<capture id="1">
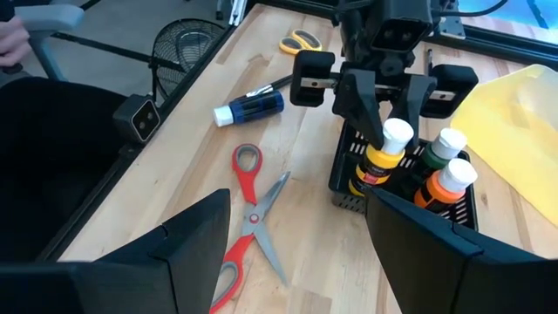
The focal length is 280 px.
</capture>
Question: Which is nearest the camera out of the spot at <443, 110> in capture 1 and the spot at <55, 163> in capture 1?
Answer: the spot at <443, 110> in capture 1

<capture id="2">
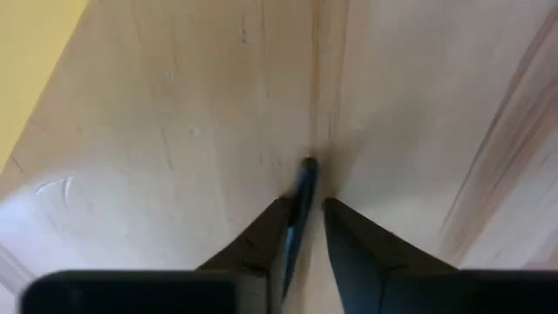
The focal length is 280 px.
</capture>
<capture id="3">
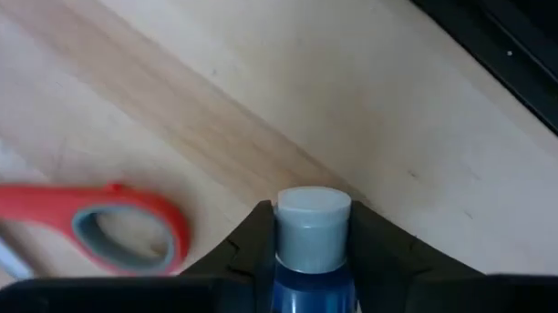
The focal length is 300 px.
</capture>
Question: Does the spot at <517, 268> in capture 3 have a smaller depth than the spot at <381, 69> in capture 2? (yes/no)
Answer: no

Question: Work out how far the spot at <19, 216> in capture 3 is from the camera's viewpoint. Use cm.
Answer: 12.1 cm

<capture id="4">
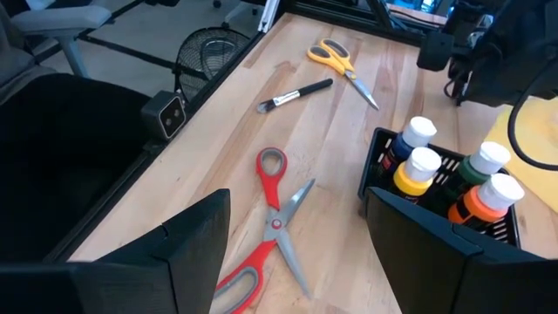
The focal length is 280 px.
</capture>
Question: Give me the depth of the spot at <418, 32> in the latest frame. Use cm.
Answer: 57.9 cm

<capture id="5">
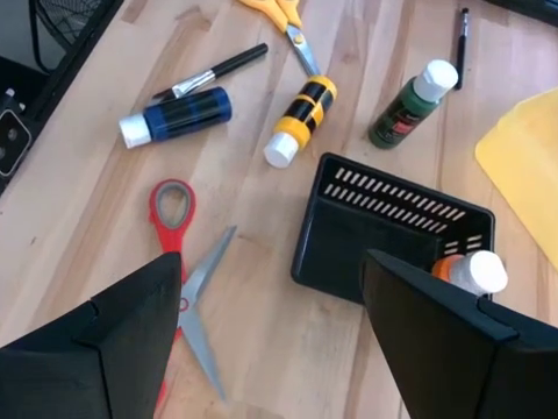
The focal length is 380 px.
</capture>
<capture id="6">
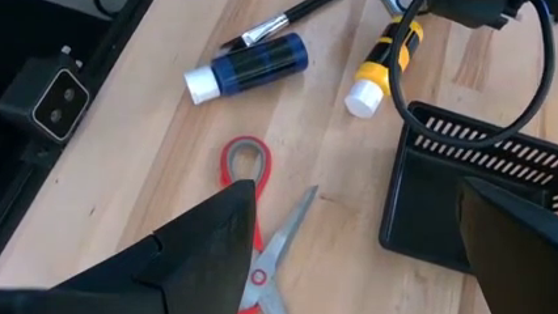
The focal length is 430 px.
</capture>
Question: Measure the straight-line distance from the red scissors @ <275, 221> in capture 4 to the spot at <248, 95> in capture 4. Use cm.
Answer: 21.7 cm

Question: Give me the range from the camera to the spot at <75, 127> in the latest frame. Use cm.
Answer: 34.1 cm

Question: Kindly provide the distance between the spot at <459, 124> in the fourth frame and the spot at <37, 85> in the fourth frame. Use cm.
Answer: 86.5 cm

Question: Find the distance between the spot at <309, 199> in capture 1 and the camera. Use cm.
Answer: 34.5 cm

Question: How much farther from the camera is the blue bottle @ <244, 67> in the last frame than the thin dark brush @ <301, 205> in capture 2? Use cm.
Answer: 23.7 cm

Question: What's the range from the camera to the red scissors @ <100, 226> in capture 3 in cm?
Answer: 12.6 cm

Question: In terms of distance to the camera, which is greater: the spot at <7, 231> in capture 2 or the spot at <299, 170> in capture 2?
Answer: the spot at <7, 231> in capture 2

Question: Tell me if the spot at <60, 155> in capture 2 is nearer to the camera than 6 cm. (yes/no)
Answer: no

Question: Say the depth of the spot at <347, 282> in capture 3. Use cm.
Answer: 9.0 cm

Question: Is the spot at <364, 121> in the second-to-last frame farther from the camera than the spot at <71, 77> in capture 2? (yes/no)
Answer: yes

